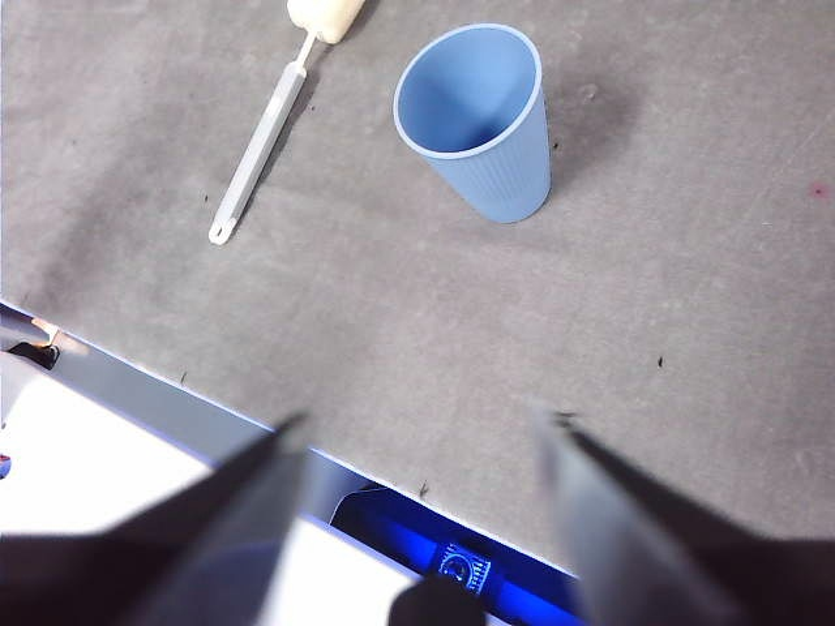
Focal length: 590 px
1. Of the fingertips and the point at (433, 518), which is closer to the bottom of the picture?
the point at (433, 518)
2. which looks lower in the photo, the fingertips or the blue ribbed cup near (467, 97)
the fingertips
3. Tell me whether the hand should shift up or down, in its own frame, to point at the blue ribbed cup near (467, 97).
up
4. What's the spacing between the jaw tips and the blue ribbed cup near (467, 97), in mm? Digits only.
283
